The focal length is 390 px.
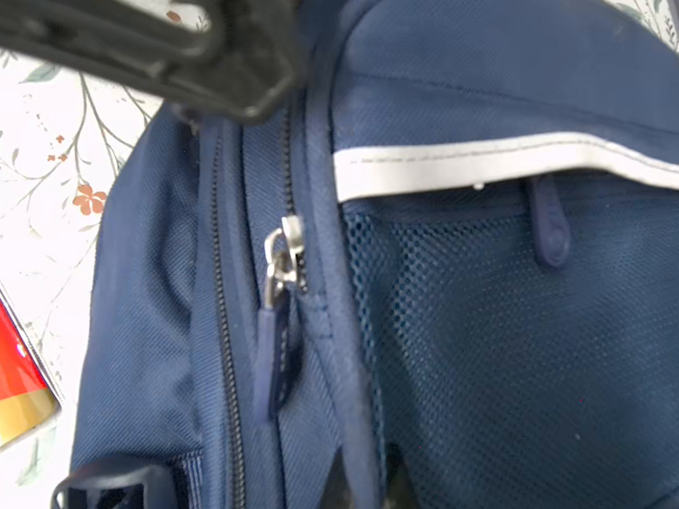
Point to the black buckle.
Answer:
(104, 501)

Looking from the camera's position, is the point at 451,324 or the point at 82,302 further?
the point at 82,302

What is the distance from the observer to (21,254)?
207 millimetres

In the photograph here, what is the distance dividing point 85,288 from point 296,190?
17.6 cm

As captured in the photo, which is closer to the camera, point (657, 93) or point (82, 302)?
point (657, 93)

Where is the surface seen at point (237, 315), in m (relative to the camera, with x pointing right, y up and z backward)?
(-0.027, -0.015, -0.110)

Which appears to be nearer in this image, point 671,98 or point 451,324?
point 451,324

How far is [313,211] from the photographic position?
3.15 inches

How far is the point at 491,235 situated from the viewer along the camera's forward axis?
10.6cm

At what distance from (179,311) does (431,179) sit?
0.317 feet

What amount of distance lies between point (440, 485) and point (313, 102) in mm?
85

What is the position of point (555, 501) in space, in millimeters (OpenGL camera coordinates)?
(59, -63, -105)

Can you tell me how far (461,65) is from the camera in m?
0.10

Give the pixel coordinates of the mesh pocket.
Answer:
(588, 355)

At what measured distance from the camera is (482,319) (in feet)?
0.33

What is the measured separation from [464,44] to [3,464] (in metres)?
0.25

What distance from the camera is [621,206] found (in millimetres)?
137

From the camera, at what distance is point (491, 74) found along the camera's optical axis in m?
0.11

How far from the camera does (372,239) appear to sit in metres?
0.08
